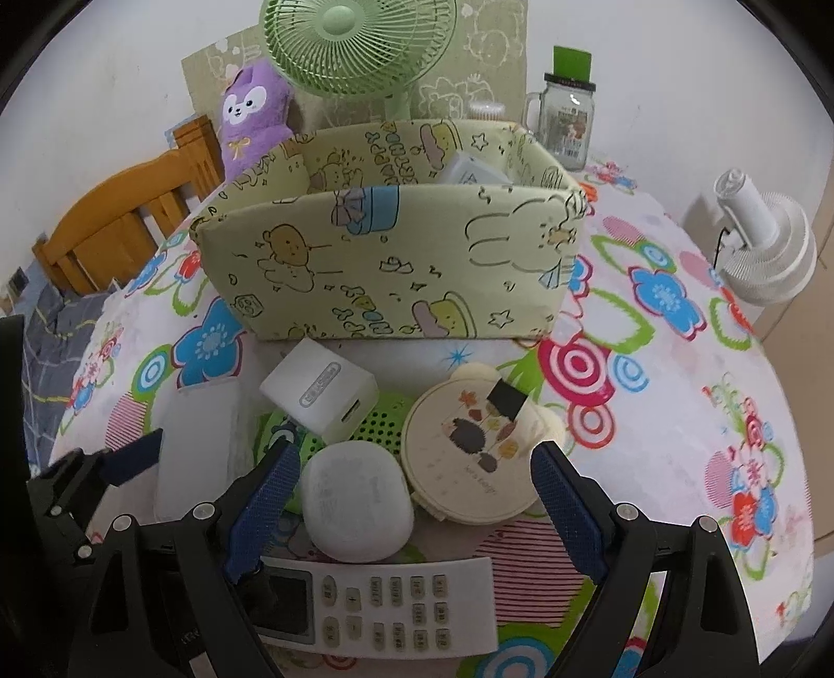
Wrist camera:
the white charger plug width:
51 mm
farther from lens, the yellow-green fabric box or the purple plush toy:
the purple plush toy
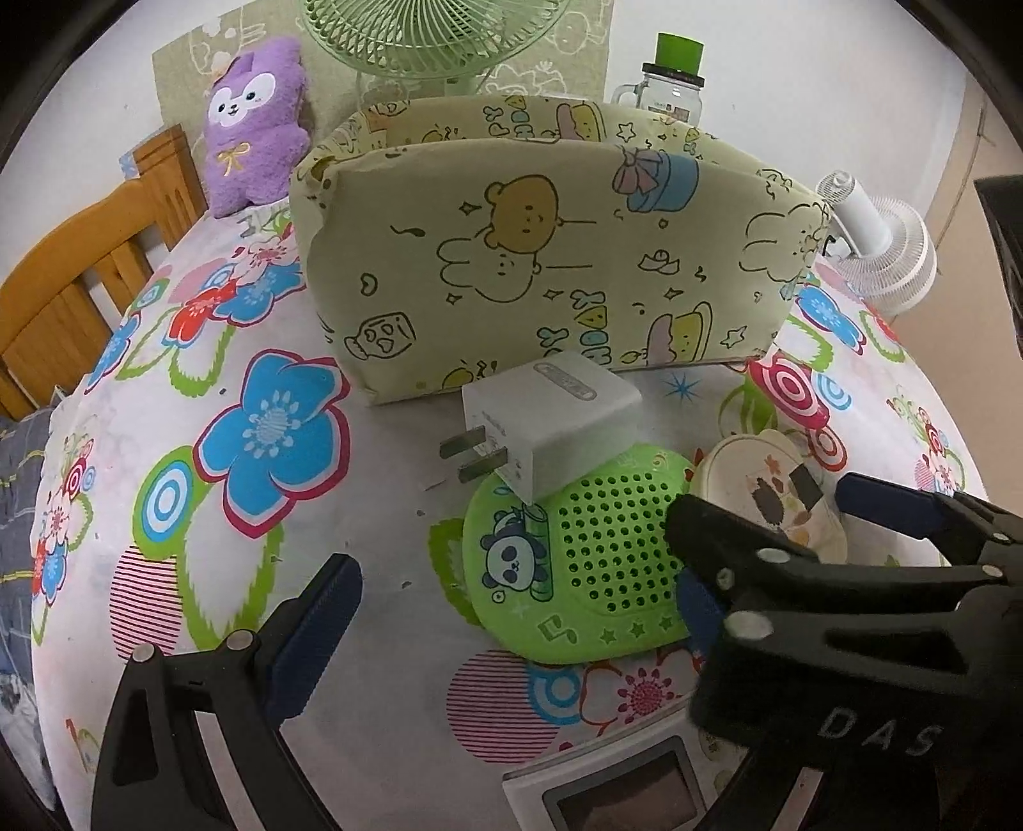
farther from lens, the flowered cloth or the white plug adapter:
the flowered cloth
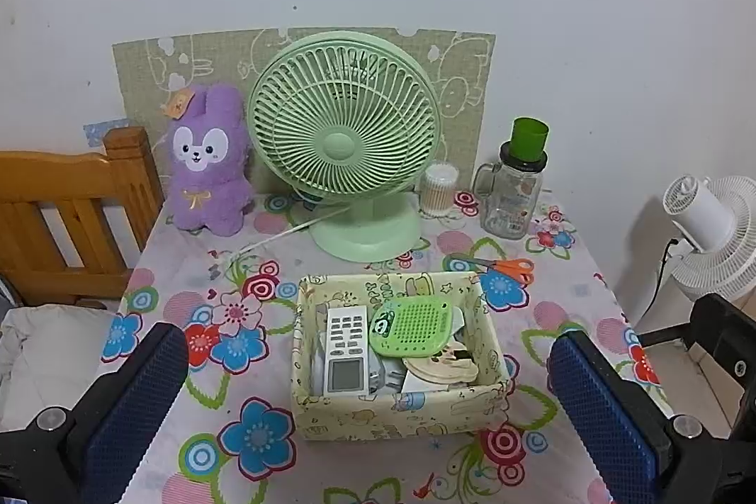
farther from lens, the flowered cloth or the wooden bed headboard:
the wooden bed headboard
